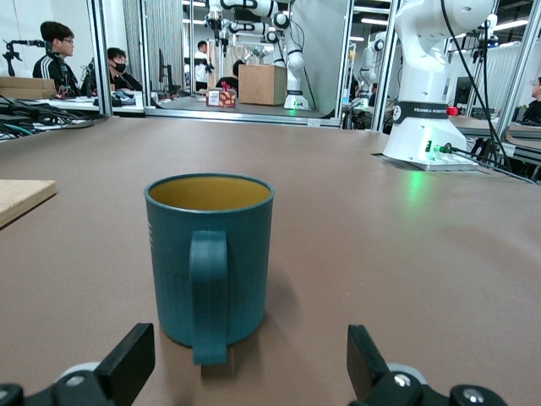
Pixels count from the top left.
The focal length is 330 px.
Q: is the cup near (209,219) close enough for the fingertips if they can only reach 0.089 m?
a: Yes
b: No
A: a
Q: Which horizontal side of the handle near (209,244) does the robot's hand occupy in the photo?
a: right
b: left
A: a
